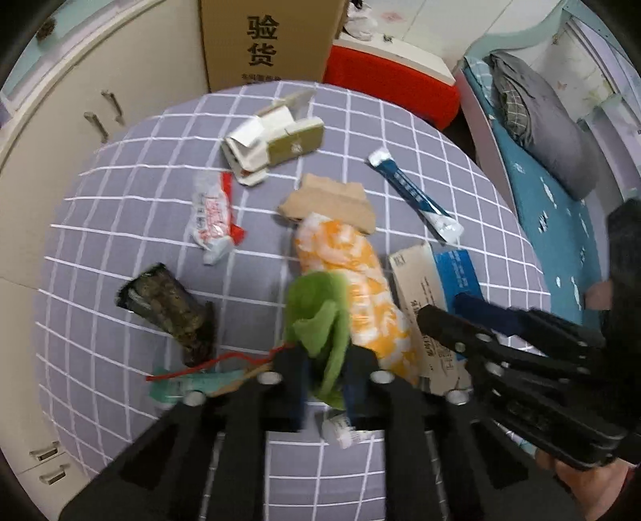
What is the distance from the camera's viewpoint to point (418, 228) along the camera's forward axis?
199 mm

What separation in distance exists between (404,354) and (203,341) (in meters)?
0.125

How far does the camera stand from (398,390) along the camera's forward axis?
0.228 feet

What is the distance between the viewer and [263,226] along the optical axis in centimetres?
17.4

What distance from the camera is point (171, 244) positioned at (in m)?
0.157

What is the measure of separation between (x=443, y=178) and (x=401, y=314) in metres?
0.159

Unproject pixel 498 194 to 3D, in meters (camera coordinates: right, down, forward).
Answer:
(0.217, -0.090, 0.238)

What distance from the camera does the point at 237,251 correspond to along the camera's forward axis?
16.6 cm

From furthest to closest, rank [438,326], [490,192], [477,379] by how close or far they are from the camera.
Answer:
1. [490,192]
2. [438,326]
3. [477,379]

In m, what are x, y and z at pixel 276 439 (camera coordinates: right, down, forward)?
(-0.032, 0.120, 0.140)

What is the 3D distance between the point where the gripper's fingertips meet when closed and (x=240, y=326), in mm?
60

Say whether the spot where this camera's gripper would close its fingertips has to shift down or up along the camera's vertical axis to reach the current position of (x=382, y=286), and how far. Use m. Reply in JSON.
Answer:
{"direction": "up", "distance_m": 0.024}

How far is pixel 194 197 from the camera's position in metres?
0.152

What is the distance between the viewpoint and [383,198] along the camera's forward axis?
0.199 m

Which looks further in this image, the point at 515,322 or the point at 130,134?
the point at 130,134

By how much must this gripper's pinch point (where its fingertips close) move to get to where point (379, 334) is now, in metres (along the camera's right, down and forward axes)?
(0.032, 0.003, 0.003)

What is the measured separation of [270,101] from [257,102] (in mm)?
14

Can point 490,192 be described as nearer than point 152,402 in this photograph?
No

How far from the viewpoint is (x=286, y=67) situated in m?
0.653

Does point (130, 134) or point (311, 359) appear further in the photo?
point (130, 134)

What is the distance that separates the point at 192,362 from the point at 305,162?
17.4 centimetres

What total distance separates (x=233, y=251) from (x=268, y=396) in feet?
0.386

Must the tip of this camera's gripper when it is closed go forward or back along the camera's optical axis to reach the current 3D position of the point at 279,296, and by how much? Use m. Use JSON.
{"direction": "forward", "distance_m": 0.034}

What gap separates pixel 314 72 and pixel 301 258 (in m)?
0.891

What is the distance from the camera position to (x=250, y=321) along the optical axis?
15.7 cm

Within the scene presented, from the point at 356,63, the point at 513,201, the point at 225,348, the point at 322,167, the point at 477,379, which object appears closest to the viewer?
the point at 477,379

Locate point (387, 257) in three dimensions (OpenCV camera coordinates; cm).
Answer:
(5.0, -0.8, 18.7)
